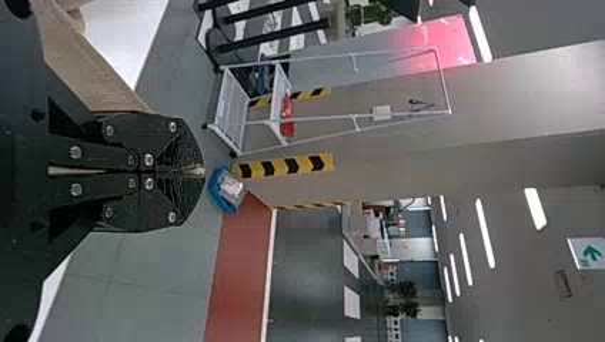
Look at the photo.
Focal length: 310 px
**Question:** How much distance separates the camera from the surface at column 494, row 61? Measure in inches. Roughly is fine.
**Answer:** 85in

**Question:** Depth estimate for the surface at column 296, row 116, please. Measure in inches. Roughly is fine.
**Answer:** 97in

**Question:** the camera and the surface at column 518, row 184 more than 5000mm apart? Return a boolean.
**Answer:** false

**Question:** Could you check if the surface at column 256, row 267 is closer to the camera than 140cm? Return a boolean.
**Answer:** false

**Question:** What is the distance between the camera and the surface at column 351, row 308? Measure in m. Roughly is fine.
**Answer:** 6.61m

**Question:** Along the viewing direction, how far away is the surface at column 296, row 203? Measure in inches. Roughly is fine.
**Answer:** 113in

